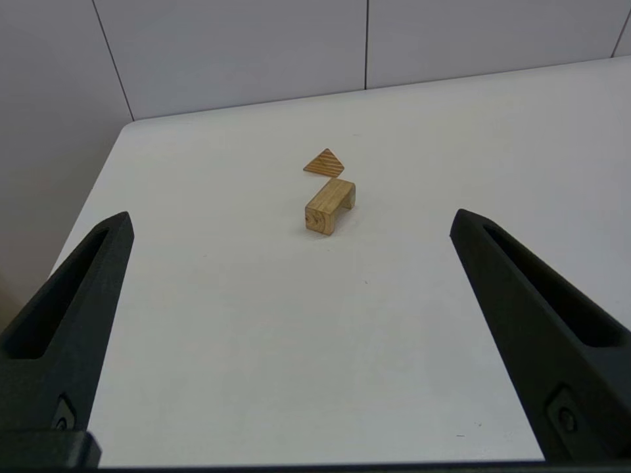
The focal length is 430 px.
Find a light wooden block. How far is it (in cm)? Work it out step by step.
Location: (332, 199)
Edges: (311, 229), (349, 181)
Size in pixels = √((349 − 311)² + (229 − 181)²) = 61 px
Real size ≈ 6.6 cm
Depth = focal length × real size / size in pixels = 430 × 6.6 / 61 = 46.5 cm
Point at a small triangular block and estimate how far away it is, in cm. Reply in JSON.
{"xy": [323, 165], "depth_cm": 54.6}
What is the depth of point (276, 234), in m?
0.456
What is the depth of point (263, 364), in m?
0.336
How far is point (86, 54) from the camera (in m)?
0.663
